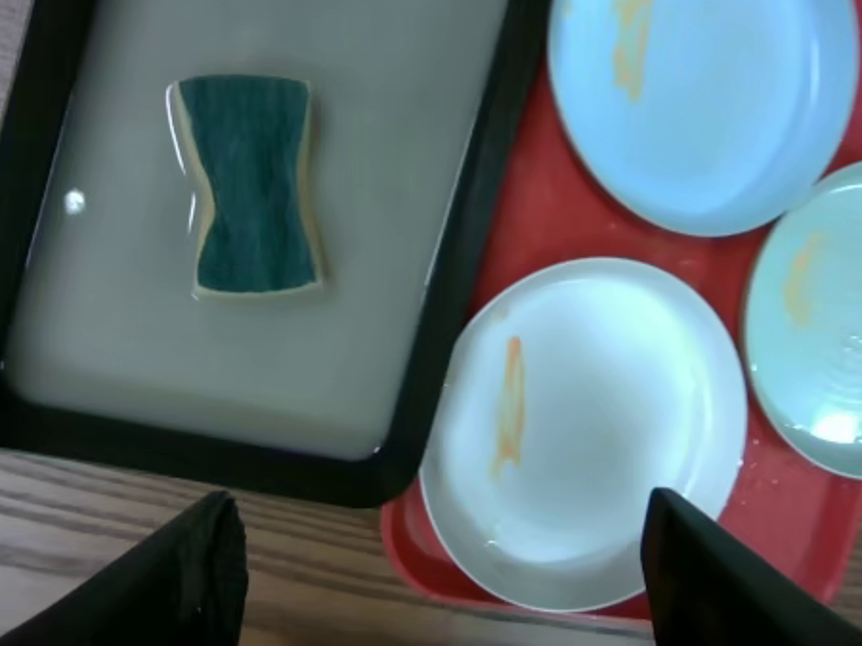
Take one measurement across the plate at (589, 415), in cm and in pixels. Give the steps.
Physical size: about 18.7 cm
Opposite edges: (542, 609), (636, 262)
Size in the image = sqrt((636 - 542)^2 + (609 - 262)^2) = 360 px
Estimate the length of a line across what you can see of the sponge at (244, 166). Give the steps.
Physical size: about 8.7 cm
Opposite edges: (238, 75), (253, 293)
Size in the image = sqrt((253 - 238)^2 + (293 - 75)^2) = 219 px
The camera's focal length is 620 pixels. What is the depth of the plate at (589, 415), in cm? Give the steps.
Depth = focal length * physical size / size in the image = 620 * 18.7 / 360 = 32.2 cm
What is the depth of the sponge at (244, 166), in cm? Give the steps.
Depth = focal length * physical size / size in the image = 620 * 8.7 / 219 = 24.6 cm
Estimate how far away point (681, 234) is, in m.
0.341
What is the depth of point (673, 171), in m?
0.333
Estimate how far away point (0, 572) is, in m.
0.269
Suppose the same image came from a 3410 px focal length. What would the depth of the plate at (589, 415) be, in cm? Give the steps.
Depth = focal length * physical size / size in the image = 3410 * 18.7 / 360 = 177.1 cm
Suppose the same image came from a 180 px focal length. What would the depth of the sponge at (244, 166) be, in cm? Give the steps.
Depth = focal length * physical size / size in the image = 180 * 8.7 / 219 = 7.2 cm
